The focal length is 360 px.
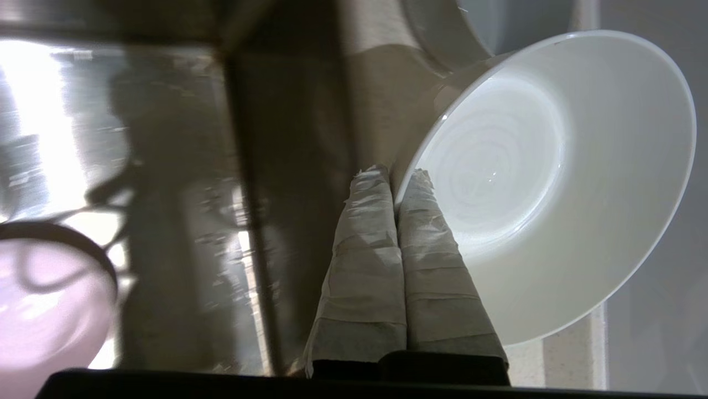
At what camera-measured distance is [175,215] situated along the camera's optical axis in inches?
14.14

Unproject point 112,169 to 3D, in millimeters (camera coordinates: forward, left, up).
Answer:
(330, 226, 30)

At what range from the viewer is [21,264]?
296 millimetres

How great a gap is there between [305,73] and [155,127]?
19.8 cm

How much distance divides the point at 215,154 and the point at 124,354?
0.210 m

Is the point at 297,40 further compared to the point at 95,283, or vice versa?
the point at 95,283

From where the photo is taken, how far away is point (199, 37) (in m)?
0.330

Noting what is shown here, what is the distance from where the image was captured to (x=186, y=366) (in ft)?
1.177

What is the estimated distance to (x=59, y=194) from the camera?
0.309m

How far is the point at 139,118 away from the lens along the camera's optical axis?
0.341 meters

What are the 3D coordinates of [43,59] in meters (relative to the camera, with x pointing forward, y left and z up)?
(0.304, 0.267, 0.122)

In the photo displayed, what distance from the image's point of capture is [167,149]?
355 millimetres

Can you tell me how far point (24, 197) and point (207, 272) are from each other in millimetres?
164

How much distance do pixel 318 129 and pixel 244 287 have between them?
0.742 ft

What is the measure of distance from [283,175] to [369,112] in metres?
0.116

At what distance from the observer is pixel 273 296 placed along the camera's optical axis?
1.241 ft

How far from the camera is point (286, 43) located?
9.68 inches

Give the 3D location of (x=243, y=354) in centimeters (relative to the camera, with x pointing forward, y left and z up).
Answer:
(38.0, 11.9, -16.4)

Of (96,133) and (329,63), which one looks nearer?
(329,63)

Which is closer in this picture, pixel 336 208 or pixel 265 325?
pixel 336 208

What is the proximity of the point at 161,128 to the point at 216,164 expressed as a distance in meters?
0.061
